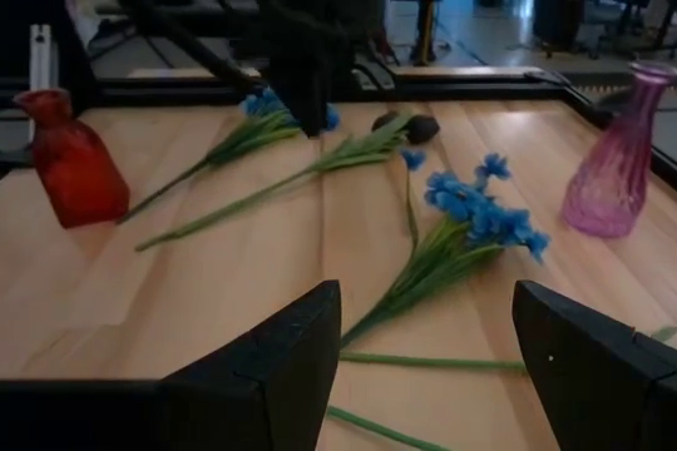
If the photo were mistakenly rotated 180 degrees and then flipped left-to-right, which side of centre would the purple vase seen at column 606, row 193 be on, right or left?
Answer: right
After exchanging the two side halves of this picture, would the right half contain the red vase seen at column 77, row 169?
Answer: yes
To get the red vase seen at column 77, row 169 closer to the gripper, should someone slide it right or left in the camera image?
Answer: right
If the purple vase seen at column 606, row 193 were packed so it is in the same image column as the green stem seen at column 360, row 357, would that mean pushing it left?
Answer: yes
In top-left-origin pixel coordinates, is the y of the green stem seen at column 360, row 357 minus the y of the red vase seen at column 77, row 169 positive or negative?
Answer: positive
